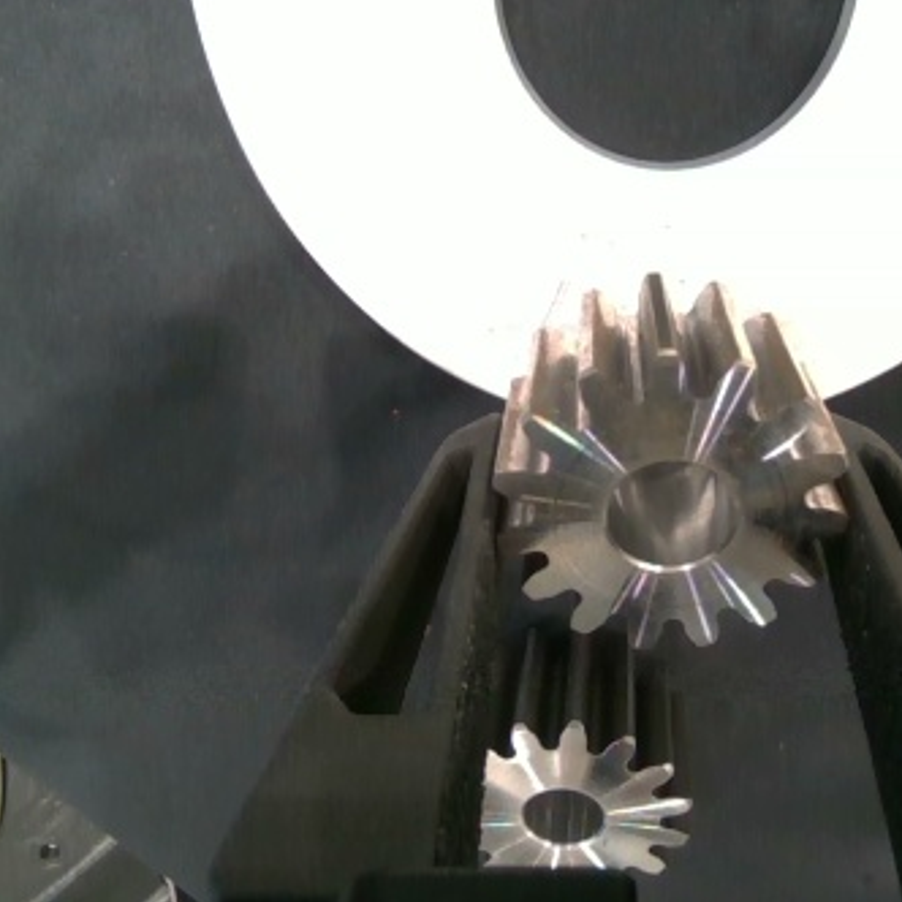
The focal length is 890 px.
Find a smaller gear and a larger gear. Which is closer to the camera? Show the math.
Smaller gear: at (577, 810), depth ≈ 17.0 cm
Larger gear: at (666, 455), depth ≈ 10.0 cm
Depths: 10.0 < 17.0
Closer: larger gear
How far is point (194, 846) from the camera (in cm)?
22.5
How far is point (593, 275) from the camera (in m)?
0.143
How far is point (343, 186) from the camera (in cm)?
14.0
